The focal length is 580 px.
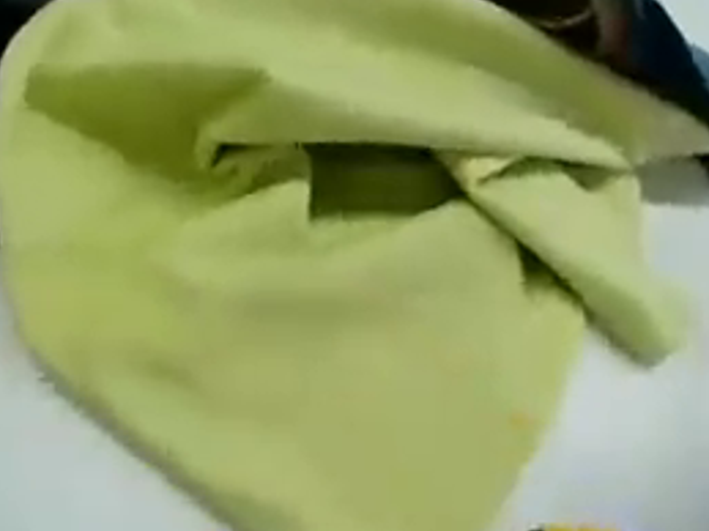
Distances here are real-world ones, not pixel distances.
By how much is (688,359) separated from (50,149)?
0.757 ft

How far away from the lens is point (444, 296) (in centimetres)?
17.4

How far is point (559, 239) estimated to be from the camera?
0.194m

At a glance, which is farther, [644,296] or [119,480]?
[644,296]

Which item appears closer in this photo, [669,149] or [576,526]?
[576,526]

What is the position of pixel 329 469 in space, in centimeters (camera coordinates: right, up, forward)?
(-0.6, -5.0, 13.7)

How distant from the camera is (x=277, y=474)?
0.133 metres

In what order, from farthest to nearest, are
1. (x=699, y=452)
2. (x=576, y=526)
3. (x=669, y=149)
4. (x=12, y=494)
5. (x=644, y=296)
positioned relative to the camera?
(x=669, y=149), (x=644, y=296), (x=699, y=452), (x=576, y=526), (x=12, y=494)

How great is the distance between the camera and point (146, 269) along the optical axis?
15.6 centimetres

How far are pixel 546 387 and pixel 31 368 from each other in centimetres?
14.8

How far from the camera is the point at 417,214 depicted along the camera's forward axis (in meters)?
0.193

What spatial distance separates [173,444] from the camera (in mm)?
132

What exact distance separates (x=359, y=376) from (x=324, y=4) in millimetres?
137

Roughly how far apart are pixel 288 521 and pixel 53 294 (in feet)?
0.283

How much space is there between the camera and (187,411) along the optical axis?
137 mm

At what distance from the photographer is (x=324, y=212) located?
184mm

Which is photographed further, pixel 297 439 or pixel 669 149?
pixel 669 149

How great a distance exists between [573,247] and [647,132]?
0.245ft

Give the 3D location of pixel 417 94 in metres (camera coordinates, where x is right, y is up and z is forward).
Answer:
(0.021, 0.058, 0.191)

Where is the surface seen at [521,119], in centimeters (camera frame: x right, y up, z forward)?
(6.2, 5.5, 20.5)

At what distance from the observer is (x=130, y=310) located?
0.148 m

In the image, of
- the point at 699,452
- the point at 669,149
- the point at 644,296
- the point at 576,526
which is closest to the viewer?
the point at 576,526

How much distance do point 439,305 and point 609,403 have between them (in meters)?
0.066
